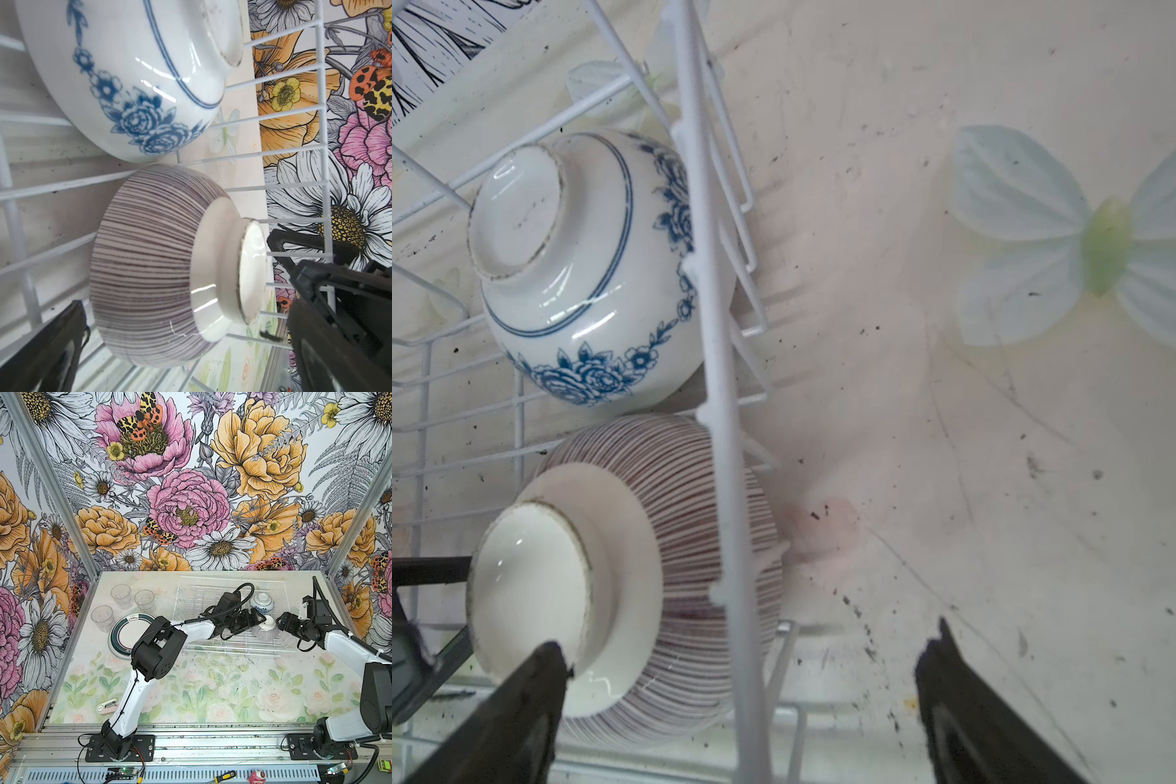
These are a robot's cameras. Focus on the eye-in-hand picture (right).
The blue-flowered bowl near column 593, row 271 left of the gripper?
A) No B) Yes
B) Yes
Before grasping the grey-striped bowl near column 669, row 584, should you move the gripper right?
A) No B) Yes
A) No
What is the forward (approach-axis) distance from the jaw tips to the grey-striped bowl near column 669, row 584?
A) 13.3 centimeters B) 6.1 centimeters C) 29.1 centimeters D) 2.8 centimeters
D) 2.8 centimeters
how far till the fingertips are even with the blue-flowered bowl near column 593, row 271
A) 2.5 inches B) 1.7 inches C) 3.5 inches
C) 3.5 inches
